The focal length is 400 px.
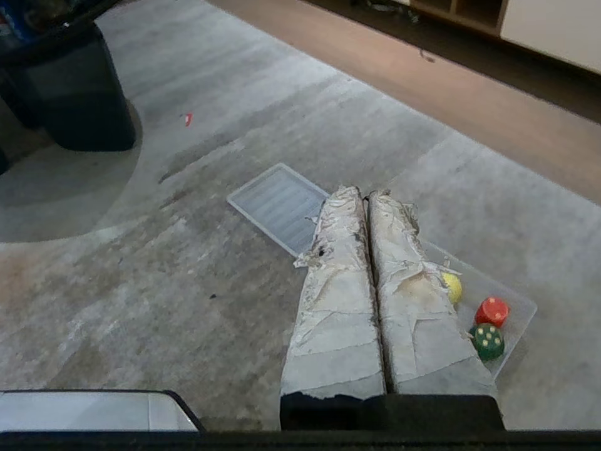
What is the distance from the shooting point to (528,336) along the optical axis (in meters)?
0.712

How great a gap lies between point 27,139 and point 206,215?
2.354 feet

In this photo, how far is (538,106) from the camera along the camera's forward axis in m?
1.151

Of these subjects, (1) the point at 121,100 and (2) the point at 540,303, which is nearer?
(2) the point at 540,303

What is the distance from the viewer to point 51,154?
1225mm

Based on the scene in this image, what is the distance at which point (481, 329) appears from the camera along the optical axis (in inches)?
26.60

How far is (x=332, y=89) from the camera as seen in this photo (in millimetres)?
1304

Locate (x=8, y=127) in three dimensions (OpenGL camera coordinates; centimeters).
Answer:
(-92.6, 31.2, -134.3)

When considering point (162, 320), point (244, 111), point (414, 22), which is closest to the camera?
point (162, 320)

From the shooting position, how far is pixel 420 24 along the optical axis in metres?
1.555

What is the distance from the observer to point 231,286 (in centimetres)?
85.8

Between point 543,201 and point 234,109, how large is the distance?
91.4 centimetres

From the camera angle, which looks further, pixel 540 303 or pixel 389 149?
pixel 389 149

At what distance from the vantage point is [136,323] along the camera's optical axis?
2.714 feet

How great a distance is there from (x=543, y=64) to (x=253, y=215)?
1104mm

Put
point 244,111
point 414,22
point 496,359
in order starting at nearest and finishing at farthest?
point 496,359 < point 244,111 < point 414,22

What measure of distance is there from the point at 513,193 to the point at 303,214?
20.06 inches

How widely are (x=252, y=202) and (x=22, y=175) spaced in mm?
680

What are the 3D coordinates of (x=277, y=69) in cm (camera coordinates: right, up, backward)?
(-7.9, 54.3, -141.9)

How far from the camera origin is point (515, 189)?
948 millimetres

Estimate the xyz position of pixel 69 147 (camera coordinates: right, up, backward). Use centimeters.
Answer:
(-66.6, 22.6, -121.3)

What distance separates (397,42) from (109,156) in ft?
3.498
